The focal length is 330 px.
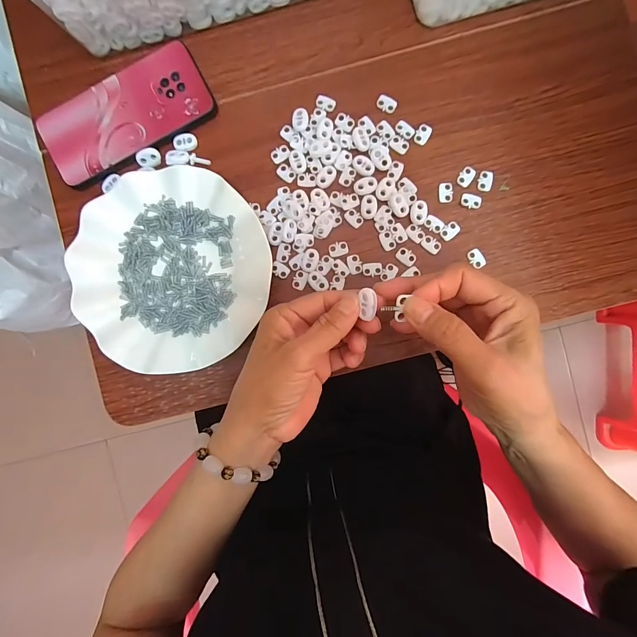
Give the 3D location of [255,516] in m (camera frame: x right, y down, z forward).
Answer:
(-0.055, 0.171, 0.288)

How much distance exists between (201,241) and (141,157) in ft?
0.322

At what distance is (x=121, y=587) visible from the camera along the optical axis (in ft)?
0.871

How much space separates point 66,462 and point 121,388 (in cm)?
132.9

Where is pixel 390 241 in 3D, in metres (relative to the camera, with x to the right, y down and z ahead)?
(0.069, -0.075, 0.324)

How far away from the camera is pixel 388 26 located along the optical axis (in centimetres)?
32.2

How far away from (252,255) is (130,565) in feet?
0.902

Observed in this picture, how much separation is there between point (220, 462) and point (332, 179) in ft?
0.869

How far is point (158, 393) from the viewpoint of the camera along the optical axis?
13.20 inches

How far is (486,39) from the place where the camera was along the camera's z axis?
0.326 metres

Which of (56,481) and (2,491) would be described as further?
(56,481)

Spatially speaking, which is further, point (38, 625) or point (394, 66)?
point (38, 625)

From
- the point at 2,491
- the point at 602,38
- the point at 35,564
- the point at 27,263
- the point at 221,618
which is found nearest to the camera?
the point at 221,618

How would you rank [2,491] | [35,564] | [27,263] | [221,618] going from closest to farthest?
[221,618], [27,263], [2,491], [35,564]

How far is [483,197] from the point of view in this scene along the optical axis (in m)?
0.321

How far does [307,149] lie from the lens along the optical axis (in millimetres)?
322

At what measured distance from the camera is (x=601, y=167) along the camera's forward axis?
0.321 metres

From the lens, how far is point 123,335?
318 millimetres

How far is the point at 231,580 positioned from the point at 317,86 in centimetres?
43.8

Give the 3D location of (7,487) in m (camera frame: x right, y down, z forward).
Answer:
(-1.037, 0.563, 1.114)

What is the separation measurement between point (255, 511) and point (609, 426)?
904 millimetres

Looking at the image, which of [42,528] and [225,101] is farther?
[42,528]

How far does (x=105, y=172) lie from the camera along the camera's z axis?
325 mm
